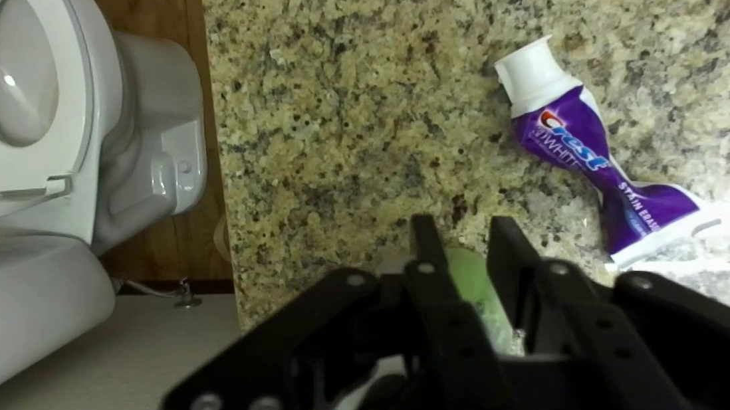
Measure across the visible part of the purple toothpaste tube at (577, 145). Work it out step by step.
True size ≈ 12.5 cm
Opposite edges: (497, 61), (670, 242)
Size in pixels = sqrt((670 - 497)^2 + (242 - 61)^2) = 250 px
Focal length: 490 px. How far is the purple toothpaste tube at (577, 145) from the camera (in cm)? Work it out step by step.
Depth = focal length * true size / size in pixels = 490 * 12.5 / 250 = 24.5 cm
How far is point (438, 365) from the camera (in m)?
0.085
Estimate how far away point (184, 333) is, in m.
0.955
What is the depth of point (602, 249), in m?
0.268
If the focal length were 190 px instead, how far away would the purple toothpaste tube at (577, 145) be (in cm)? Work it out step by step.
Depth = focal length * true size / size in pixels = 190 * 12.5 / 250 = 9.5 cm
